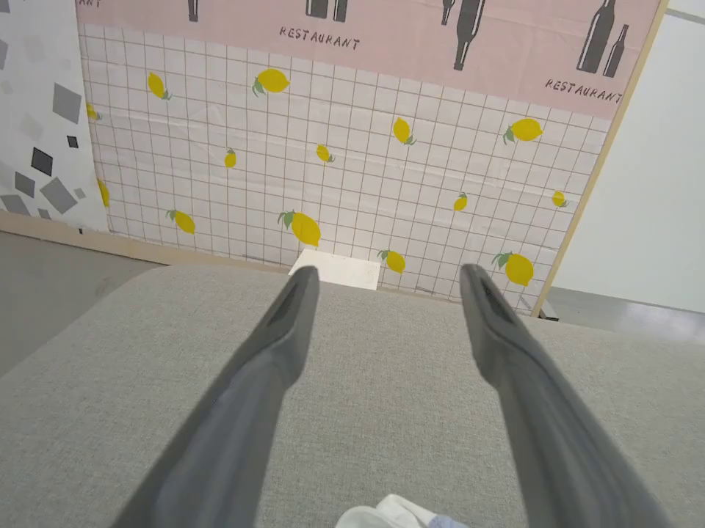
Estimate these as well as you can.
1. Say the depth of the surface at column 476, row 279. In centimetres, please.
~9.8 centimetres.
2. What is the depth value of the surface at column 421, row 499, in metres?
~0.247 metres.
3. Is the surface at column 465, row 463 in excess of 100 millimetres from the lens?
Yes.
